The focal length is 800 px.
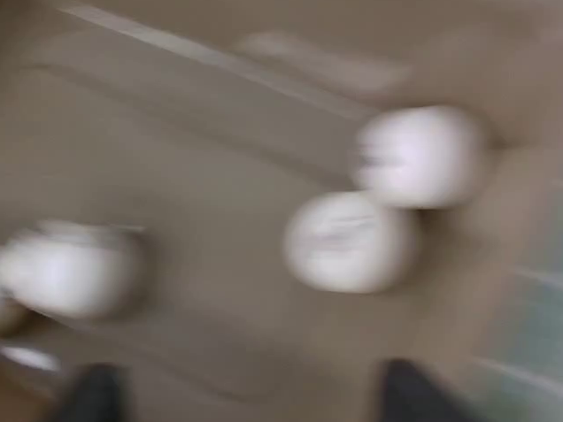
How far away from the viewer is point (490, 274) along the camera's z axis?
0.248 meters

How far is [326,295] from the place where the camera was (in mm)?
339

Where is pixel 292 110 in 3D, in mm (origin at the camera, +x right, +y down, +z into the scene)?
(5, -45, 361)

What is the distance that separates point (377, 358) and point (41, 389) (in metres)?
0.144

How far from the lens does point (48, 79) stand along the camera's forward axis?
0.378 m

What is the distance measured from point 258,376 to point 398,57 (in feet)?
0.460

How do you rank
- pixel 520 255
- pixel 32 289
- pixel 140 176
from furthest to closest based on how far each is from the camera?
pixel 140 176 > pixel 32 289 > pixel 520 255

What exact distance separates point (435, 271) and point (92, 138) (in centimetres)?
16.5

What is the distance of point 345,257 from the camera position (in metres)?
0.319

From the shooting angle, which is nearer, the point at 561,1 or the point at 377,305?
the point at 561,1

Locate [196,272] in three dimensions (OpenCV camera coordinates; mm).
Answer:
(-37, 27, 347)

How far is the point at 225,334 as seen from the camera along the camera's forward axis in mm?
339

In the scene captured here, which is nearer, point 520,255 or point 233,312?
point 520,255

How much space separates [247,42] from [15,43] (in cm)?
12.0

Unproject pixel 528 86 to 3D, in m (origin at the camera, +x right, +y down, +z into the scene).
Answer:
(0.081, -0.041, 0.271)

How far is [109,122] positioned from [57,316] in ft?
0.303

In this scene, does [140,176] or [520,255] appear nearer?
[520,255]

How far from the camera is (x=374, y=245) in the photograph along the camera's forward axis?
31.6 cm

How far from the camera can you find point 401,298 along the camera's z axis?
33.6 cm

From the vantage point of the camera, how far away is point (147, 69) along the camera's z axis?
14.70 inches

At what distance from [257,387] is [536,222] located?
0.454ft

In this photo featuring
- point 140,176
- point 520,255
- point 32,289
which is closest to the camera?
point 520,255

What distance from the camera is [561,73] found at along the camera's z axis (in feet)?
0.854
